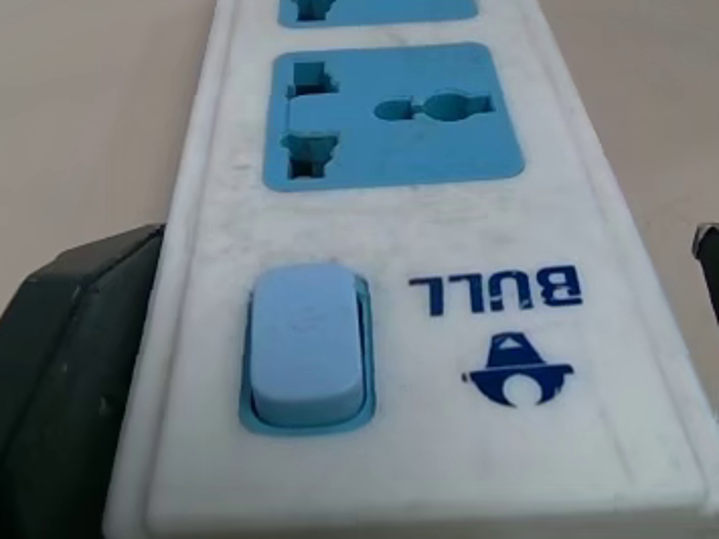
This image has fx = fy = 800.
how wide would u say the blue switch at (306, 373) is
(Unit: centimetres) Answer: ~1 cm
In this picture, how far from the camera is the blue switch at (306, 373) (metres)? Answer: ~0.07 m
